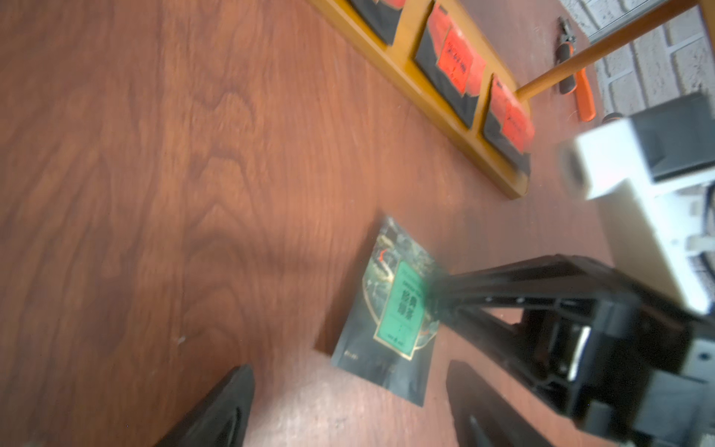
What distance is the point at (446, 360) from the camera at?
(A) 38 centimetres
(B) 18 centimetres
(B)

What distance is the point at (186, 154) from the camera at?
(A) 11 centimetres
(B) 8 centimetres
(A)

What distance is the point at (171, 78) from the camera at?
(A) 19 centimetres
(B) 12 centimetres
(B)

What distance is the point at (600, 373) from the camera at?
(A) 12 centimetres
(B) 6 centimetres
(A)

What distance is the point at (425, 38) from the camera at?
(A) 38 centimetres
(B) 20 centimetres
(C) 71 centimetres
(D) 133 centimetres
(B)

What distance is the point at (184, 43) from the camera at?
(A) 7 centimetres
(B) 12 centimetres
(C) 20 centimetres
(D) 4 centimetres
(B)

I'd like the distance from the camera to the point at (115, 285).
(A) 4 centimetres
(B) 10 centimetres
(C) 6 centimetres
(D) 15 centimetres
(B)

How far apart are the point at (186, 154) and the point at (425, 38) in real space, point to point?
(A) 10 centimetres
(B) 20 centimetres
(B)

